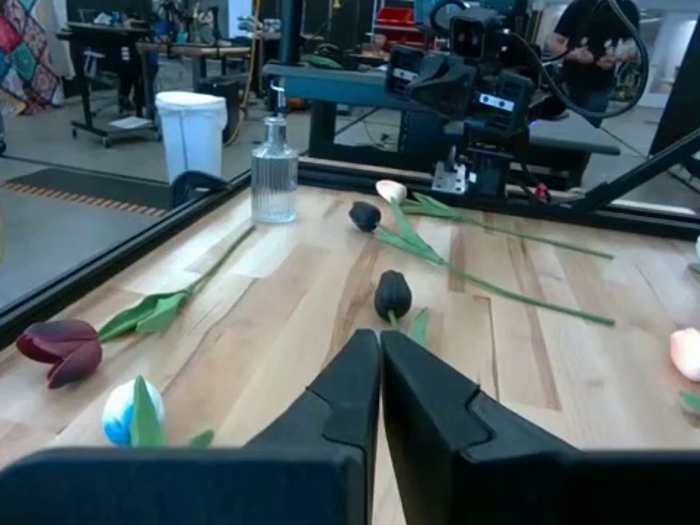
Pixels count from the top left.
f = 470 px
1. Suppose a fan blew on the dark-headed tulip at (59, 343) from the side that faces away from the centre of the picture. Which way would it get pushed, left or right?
right
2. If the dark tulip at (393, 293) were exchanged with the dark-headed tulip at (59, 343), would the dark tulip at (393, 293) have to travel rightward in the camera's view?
no
